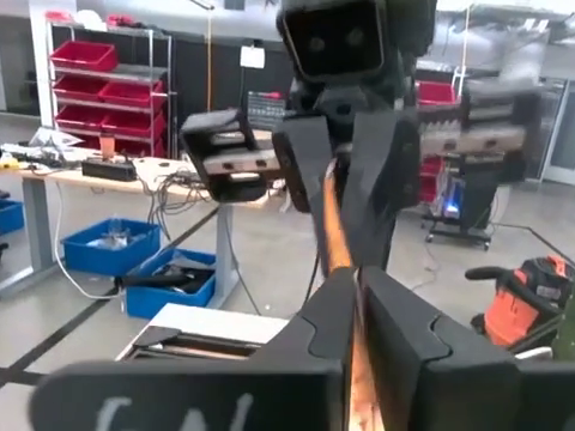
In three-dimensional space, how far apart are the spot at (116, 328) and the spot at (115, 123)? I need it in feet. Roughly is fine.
About 11 ft
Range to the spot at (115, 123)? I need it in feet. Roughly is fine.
About 16 ft
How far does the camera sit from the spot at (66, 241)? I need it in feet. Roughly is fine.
About 9 ft
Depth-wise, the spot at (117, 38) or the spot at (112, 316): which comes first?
The spot at (112, 316)
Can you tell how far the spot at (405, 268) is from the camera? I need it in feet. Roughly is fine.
About 11 ft
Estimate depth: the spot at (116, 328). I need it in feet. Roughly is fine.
About 7 ft
